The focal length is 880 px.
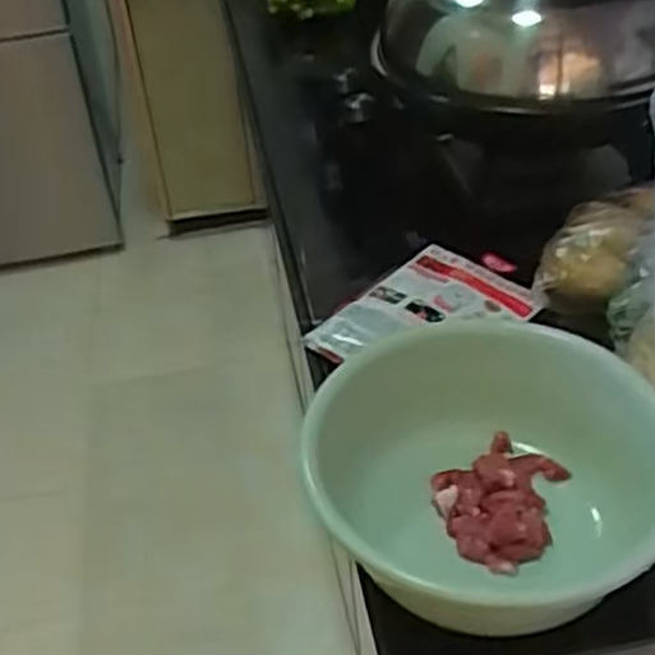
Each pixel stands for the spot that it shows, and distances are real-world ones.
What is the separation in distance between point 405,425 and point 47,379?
1.336 meters

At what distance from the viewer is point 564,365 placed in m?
0.644

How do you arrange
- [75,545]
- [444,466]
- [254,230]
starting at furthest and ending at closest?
1. [254,230]
2. [75,545]
3. [444,466]

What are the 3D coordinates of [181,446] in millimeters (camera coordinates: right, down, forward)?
(-276, 224, 1678)

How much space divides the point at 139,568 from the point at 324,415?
1002mm

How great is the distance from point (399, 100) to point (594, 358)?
1.539 ft

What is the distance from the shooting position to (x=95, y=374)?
1.833 metres

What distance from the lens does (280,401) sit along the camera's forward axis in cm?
161.3

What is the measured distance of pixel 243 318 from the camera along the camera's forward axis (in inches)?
69.78

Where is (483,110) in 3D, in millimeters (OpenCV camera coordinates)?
(145, -202, 812)

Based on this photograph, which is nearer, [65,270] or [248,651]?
[248,651]

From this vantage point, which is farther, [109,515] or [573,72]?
[109,515]

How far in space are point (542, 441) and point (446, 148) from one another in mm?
431

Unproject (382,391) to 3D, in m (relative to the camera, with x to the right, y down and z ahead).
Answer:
(0.041, 0.047, 0.655)

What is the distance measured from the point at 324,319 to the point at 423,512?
222 mm

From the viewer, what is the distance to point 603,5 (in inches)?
31.81

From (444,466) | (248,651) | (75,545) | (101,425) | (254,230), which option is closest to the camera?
(444,466)

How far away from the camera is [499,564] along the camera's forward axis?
608 mm

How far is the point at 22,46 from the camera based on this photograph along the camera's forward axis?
1730 mm

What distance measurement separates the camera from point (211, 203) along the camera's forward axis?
218.5 cm

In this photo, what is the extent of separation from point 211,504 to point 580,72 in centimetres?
102.5

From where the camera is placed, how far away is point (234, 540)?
1.531m

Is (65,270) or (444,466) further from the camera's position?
(65,270)
